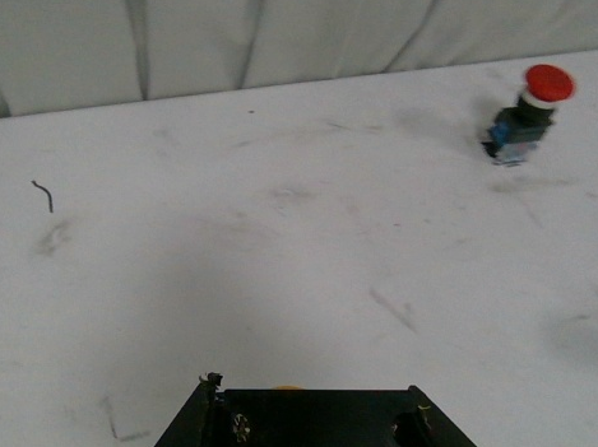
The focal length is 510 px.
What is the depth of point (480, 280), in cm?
36.6
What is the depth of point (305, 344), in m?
0.327
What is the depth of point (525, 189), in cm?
41.7
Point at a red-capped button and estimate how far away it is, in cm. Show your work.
Position in the image: (551, 84)
Opposite edges: (527, 82), (574, 82)
Apparent size = 574 - 527 = 47 px
True size ≈ 3.7 cm
Depth = focal length * true size / apparent size = 510 * 3.7 / 47 = 40.1 cm
